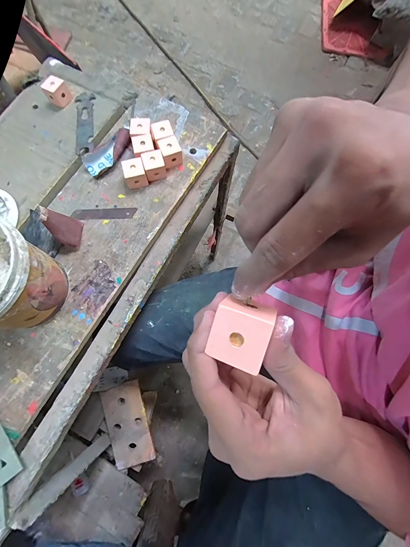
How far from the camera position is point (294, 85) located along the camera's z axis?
1.347 metres

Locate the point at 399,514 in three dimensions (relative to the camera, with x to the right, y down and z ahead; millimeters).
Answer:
(182, 226, 240)

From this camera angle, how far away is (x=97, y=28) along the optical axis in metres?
1.450

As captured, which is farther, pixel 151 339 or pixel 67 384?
pixel 151 339

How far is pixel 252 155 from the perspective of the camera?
1.214 metres

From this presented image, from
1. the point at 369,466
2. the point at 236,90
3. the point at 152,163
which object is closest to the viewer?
the point at 369,466

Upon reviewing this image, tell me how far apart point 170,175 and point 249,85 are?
1262mm

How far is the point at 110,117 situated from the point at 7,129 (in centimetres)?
18.6

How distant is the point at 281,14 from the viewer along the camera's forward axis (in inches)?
59.06

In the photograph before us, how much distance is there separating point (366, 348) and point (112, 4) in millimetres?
2196

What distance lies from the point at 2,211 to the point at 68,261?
0.456 feet

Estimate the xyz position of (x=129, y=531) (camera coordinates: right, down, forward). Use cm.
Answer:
(-16.8, 57.3, 57.0)

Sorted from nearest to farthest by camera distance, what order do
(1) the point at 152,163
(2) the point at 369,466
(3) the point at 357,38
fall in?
(2) the point at 369,466
(1) the point at 152,163
(3) the point at 357,38

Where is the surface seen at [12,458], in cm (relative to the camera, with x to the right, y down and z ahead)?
(-23.7, 22.6, 31.4)

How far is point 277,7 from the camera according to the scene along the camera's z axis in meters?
1.528

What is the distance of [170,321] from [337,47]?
2.021 meters

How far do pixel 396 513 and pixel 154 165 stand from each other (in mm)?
488

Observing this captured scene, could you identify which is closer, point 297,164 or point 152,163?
point 297,164

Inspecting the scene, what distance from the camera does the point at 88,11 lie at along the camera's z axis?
147.0cm

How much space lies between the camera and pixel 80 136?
0.438m

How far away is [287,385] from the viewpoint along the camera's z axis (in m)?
0.146

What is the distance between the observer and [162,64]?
1.380 m

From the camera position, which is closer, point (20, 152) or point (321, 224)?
point (321, 224)
